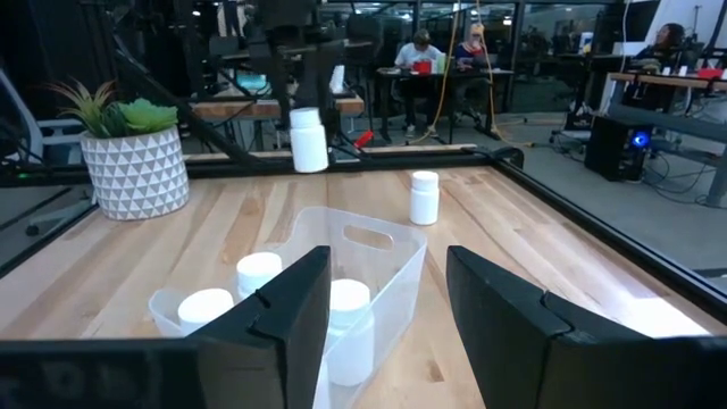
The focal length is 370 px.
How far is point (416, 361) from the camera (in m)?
0.300
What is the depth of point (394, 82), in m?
3.793
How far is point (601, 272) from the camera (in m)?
0.415
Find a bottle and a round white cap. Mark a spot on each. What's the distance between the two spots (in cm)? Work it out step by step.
Bottle: pixel (425, 180), depth ≈ 50.9 cm
Round white cap: pixel (349, 290), depth ≈ 26.7 cm
Gap in the image plane ≈ 13.6 cm
Depth gap = 50.9 - 26.7 = 24.2 cm
Distance = √(gap in the image plane² + depth gap²) = √(13.6² + 24.2²) = 27.8 cm
